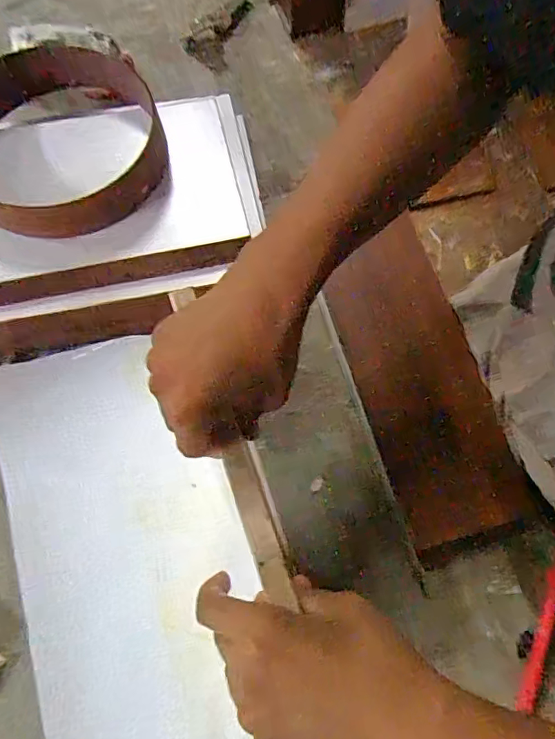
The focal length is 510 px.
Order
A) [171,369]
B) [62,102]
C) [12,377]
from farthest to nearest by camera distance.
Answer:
[62,102]
[12,377]
[171,369]

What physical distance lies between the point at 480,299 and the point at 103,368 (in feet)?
1.138

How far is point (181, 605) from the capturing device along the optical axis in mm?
419

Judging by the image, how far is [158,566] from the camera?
1.426ft

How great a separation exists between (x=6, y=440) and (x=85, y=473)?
0.069m

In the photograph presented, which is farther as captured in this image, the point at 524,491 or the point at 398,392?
the point at 398,392

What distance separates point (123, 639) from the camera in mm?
405

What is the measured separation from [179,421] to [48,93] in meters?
0.417

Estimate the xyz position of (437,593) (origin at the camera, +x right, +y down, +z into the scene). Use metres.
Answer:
(0.138, 0.194, 0.417)

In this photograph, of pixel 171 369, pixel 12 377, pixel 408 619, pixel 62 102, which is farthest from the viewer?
pixel 62 102

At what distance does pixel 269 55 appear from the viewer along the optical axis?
2.154ft

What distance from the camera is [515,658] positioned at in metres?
0.385

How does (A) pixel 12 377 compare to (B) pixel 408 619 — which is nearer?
(B) pixel 408 619

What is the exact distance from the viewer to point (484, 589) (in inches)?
16.23

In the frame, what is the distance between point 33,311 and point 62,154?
166 mm

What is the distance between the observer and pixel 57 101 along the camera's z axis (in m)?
0.559

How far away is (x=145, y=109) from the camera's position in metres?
0.560

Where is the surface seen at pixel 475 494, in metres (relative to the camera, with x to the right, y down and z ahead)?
(0.176, 0.112, 0.432)

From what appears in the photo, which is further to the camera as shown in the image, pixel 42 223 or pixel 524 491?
pixel 42 223

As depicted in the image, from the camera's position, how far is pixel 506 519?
420mm

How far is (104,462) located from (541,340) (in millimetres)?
369

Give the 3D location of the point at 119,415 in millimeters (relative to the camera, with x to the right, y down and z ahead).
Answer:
(-139, 43, 461)

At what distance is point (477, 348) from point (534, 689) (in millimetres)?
285
